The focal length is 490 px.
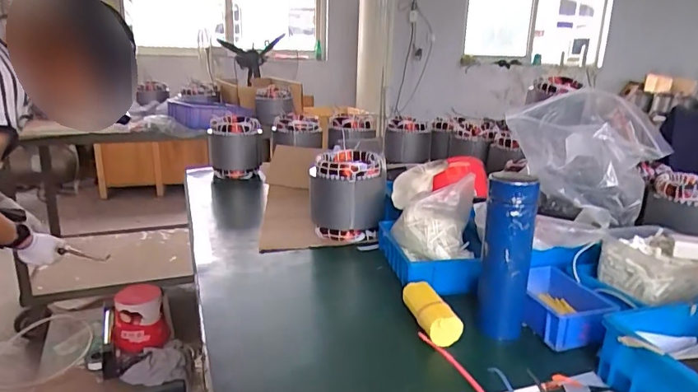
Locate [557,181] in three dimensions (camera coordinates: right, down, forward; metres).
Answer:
(0.351, -0.024, 0.822)

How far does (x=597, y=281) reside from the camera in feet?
2.37

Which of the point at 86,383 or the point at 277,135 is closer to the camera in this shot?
the point at 86,383

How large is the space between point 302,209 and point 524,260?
0.65 metres

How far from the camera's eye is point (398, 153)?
5.565ft

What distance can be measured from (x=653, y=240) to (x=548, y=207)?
0.16 meters

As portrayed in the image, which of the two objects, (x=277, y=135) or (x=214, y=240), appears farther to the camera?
(x=277, y=135)

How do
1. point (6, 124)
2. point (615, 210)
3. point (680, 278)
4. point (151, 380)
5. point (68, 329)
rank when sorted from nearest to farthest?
point (680, 278)
point (615, 210)
point (6, 124)
point (151, 380)
point (68, 329)

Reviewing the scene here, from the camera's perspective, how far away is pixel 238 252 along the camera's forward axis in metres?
0.96

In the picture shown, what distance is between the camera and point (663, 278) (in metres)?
0.66

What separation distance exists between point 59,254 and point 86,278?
0.98 m

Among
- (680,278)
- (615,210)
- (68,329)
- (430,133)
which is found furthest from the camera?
(430,133)

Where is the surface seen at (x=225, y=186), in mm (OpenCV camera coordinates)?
(-369, -28, 1466)

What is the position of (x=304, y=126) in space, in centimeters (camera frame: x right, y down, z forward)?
(-13.7, -21.7, 152.5)

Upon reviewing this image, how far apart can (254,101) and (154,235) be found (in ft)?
3.29

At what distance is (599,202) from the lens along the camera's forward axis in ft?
2.60

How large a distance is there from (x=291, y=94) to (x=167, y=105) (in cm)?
51.3

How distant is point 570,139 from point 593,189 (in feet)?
0.55

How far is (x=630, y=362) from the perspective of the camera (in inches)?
21.49

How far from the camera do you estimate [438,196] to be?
2.797 ft

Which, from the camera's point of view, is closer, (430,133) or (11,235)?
(11,235)

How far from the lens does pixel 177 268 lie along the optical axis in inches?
85.92

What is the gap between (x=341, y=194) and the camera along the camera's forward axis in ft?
3.24
